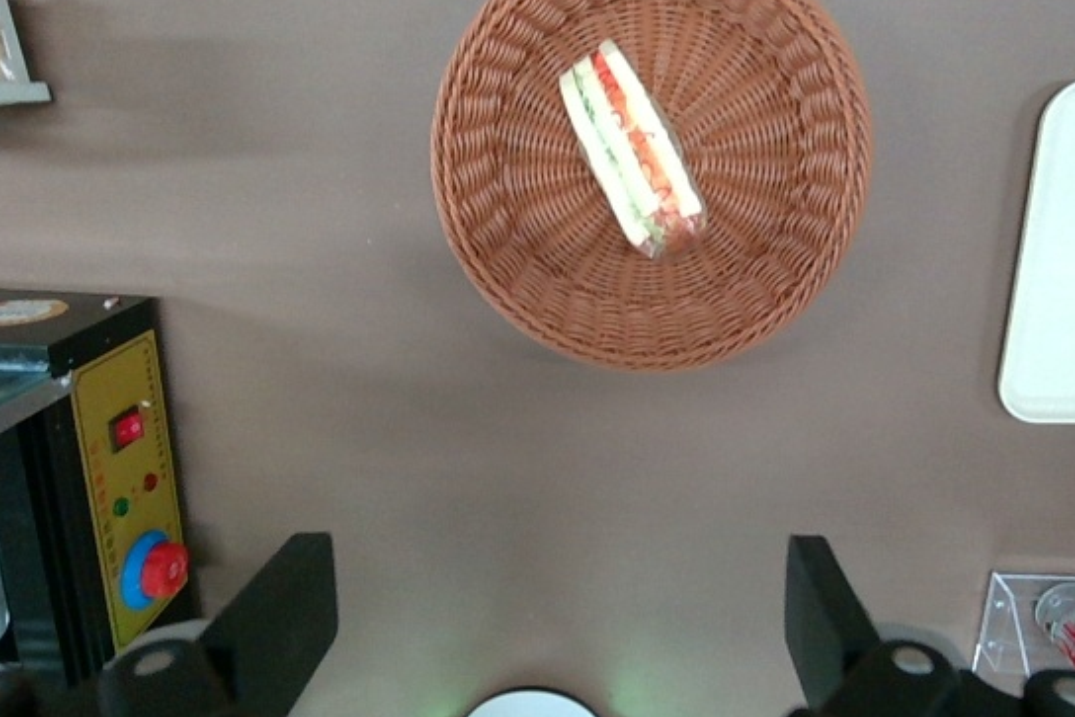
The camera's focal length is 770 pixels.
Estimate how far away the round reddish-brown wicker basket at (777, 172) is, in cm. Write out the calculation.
Real size ≈ 28.7 cm
Opposite edges: (434, 133), (868, 164)
Size in the image = √((868 - 434)² + (164 - 133)²) = 435 px
Distance = focal length × real size / size in the image = 770 × 28.7 / 435 = 50.8 cm
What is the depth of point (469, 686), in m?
0.701
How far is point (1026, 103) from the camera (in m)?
0.546
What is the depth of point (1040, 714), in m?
0.093
